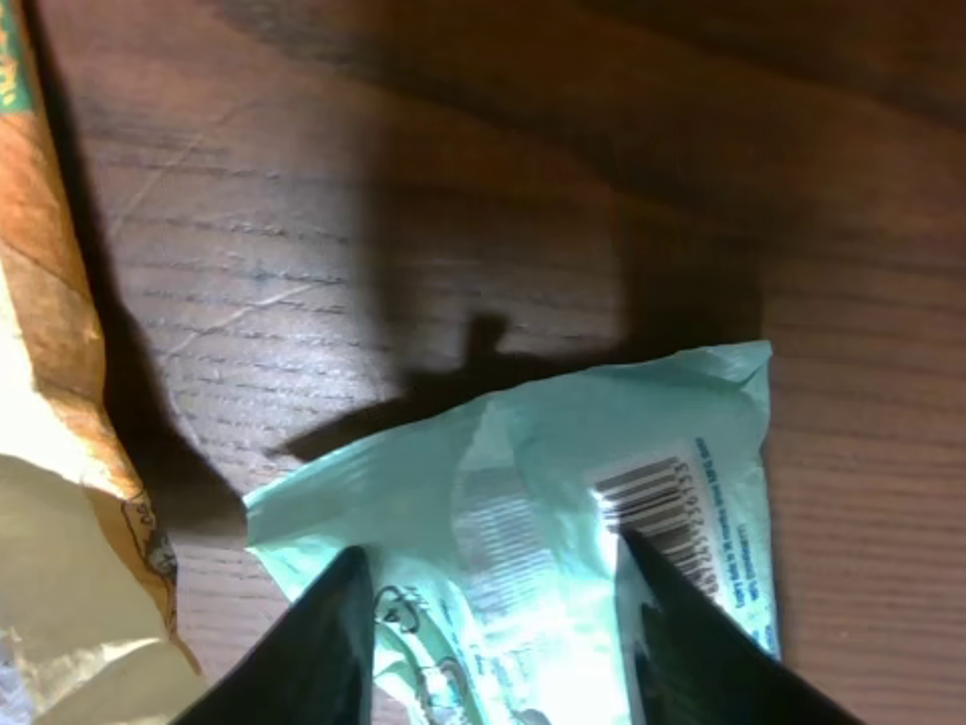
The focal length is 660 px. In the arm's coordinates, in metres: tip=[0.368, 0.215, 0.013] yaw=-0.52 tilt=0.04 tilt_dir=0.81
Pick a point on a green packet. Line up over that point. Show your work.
Green packet: pixel (484, 496)
Going straight down, the gripper lands at: (473, 590)
Error right in the image ≈ 0.001 m
Error up in the image ≈ 0.014 m
Image right, in the arm's axes = (cos(yaw), sin(yaw)) = (cos(-0.52), sin(-0.52)) = (0.868, -0.497)
Image up, in the arm's axes = (-sin(yaw), cos(yaw)) = (0.497, 0.868)
Move = error right × image right + error up × image up = 0.001 × (0.868, -0.497) + 0.014 × (0.497, 0.868) = (0.008, 0.012) m
Target = tip + move = (0.368, 0.215) + (0.008, 0.012) = (0.376, 0.227) m
Distance to move = √(0.008² + 0.012²) = 0.014 m
Lined up already (within 0.02 m)? 0.014 < 0.02, so yes
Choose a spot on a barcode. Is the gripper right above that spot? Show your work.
Barcode: pixel (649, 500)
Going straight down, the gripper lands at: (473, 590)
Error right in the image ≈ 0.026 m
Error up in the image ≈ 0.014 m
Image right, in the arm's axes = (cos(yaw), sin(yaw)) = (cos(-0.52), sin(-0.52)) = (0.868, -0.497)
Image up, in the arm's axes = (-sin(yaw), cos(yaw)) = (0.497, 0.868)
Move = error right × image right + error up × image up = 0.026 × (0.868, -0.497) + 0.014 × (0.497, 0.868) = (0.030, -0.001) m
Target = tip + move = (0.368, 0.215) + (0.030, -0.001) = (0.398, 0.214) m
Distance to move = √(0.030² + (-0.001)²) = 0.030 m
Lined up (within 0.02 m)? 0.030 ≥ 0.02, so no
